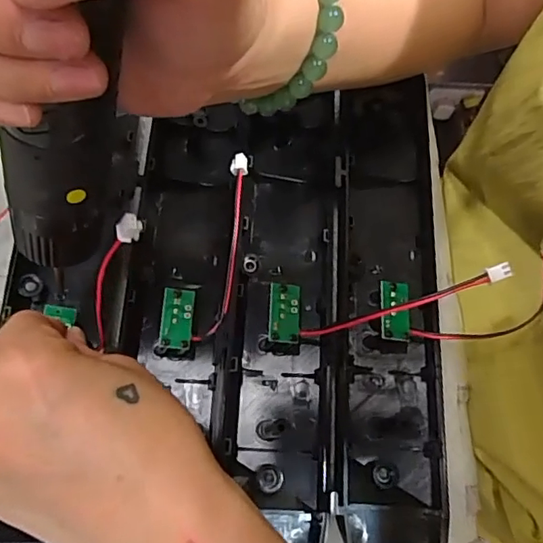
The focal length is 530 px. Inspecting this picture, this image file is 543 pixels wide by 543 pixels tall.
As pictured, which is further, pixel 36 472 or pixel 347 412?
pixel 347 412

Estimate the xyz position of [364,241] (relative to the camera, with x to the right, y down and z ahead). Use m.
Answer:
(0.052, -0.017, 0.298)

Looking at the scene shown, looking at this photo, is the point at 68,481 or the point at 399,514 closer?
the point at 68,481

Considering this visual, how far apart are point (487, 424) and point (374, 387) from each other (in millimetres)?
62

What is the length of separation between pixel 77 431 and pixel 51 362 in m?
0.024

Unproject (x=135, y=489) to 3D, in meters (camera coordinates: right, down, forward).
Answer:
(-0.044, 0.071, 0.169)

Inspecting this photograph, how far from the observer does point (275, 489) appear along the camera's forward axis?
0.805ft

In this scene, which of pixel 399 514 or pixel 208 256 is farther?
pixel 208 256

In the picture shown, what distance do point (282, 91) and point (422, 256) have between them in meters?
0.126

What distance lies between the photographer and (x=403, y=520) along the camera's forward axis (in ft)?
0.804

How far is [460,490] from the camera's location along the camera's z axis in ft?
0.853

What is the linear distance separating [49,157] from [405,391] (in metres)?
0.200

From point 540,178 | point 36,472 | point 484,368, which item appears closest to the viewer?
point 36,472

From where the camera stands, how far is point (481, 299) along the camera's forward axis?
11.72 inches

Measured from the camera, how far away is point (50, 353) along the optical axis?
6.86 inches

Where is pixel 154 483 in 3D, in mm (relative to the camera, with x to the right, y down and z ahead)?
(-39, 70, 172)

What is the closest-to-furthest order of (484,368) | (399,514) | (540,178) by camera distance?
(540,178) < (399,514) < (484,368)

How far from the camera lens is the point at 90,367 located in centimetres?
18.1

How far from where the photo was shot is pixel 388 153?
31.2 cm

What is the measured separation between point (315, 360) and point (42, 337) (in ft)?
0.465

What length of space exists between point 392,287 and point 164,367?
0.402ft

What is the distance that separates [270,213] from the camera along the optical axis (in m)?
0.297

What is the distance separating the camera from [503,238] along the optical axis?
0.295 m
